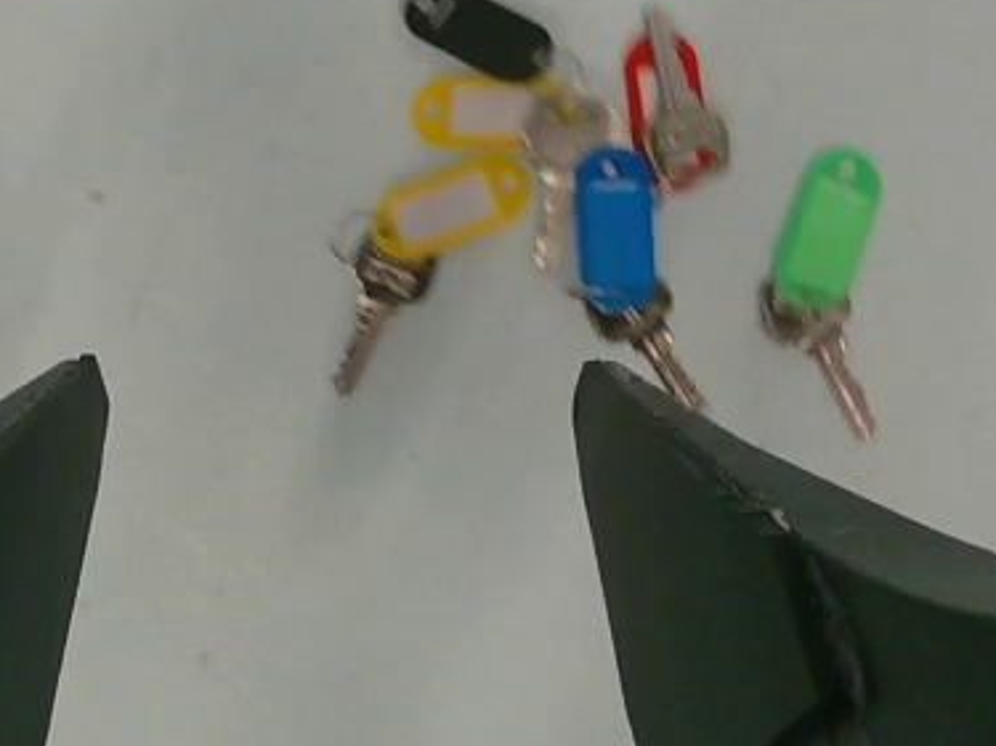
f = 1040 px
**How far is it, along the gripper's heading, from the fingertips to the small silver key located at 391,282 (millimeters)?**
112

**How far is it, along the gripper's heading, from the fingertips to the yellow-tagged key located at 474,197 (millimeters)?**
131

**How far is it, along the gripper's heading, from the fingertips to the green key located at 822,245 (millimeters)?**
113

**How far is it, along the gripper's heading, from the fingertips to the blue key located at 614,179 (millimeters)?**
130

